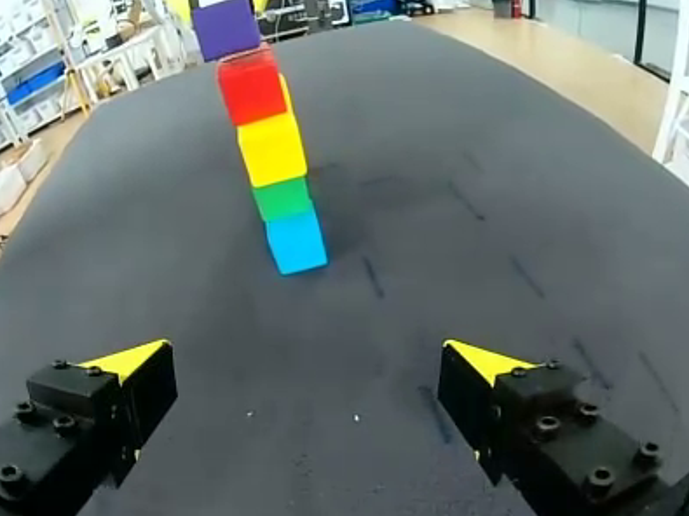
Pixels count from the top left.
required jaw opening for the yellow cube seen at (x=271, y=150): 3 cm.
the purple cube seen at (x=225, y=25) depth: 17 cm.
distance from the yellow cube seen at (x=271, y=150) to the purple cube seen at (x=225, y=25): 7 cm.
